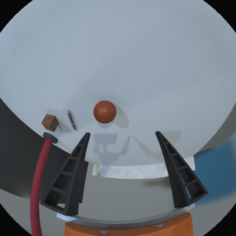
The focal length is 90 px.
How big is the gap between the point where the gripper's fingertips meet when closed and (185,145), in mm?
385

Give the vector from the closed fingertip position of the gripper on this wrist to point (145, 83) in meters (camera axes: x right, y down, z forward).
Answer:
(0.038, -0.075, 0.023)

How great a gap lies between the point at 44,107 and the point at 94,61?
0.207 meters

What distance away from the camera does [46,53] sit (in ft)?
0.296

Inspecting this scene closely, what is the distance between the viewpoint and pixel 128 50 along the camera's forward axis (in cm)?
9.7

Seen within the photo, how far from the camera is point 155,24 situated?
6.1cm

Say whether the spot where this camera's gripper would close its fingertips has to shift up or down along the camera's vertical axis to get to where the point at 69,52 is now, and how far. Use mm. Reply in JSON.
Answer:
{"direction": "up", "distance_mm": 118}

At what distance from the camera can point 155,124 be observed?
0.216 metres

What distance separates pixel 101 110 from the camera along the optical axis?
143 mm

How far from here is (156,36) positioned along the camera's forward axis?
74 mm

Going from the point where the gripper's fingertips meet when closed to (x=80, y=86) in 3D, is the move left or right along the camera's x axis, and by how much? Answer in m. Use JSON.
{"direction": "left", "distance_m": 0.075}

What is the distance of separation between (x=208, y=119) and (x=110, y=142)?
1.142ft

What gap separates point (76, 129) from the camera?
273 mm

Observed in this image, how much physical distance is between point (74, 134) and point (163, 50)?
13.64 inches

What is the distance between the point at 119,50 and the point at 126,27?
3.5 cm

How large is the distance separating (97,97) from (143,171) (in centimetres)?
70.7

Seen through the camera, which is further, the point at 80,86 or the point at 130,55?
the point at 80,86

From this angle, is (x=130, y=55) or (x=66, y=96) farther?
(x=66, y=96)

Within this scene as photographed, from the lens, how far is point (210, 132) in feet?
0.758

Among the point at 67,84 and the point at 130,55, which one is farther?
the point at 67,84

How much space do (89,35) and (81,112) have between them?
0.163m

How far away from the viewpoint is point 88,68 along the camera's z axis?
0.121 metres

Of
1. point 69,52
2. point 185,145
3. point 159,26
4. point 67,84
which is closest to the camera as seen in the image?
point 159,26

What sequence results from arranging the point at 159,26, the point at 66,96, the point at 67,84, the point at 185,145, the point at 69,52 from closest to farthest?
1. the point at 159,26
2. the point at 69,52
3. the point at 67,84
4. the point at 66,96
5. the point at 185,145

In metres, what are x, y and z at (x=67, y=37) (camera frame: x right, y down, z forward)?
(-0.073, -0.114, 0.078)

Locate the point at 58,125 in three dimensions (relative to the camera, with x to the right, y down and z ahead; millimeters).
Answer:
(-208, 27, 270)

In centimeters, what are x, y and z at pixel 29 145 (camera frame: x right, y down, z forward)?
(-59.2, 18.6, 38.2)
